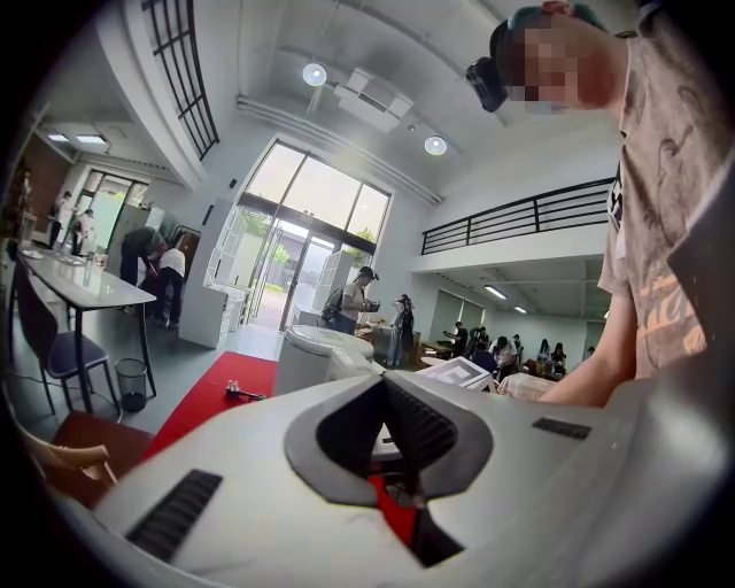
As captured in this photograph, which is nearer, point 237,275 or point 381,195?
point 237,275

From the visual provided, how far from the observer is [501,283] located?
11.160 feet

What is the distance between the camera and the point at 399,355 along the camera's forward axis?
125.96 inches

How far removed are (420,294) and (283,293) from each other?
3329 mm

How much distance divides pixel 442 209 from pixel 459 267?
1923mm

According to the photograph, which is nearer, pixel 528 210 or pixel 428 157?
pixel 528 210

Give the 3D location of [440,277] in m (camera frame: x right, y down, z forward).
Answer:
(1.892, -0.382, 4.805)

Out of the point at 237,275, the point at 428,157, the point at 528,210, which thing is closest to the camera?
the point at 528,210

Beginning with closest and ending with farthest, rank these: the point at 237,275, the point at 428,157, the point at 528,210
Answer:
the point at 528,210
the point at 237,275
the point at 428,157

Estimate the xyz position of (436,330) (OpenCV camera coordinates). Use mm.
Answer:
(1836, 1173, 4882)

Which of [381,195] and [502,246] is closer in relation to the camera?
[502,246]

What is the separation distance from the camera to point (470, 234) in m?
3.25

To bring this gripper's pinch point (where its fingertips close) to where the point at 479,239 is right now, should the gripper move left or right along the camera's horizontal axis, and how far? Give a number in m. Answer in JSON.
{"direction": "right", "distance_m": 2.056}

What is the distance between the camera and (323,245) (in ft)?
11.72

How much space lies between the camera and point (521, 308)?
4523mm

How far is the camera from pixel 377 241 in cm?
407.3

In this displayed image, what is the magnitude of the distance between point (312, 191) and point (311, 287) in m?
2.16

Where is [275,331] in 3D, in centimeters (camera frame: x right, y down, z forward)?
(-188.4, 77.2, 296.2)

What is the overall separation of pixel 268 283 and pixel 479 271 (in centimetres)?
438.3

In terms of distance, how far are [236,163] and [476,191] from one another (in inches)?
195.88

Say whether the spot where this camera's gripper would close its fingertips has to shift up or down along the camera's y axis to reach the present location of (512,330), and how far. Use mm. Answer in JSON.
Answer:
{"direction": "down", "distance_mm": 1289}

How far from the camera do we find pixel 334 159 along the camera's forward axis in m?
3.37

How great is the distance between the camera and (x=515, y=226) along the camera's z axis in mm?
2376

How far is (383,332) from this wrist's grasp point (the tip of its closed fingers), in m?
3.38

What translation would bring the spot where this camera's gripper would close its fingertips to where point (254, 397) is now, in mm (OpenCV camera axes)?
(-267, 178, 183)

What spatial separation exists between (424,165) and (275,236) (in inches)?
169.10

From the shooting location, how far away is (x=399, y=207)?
422.1 cm
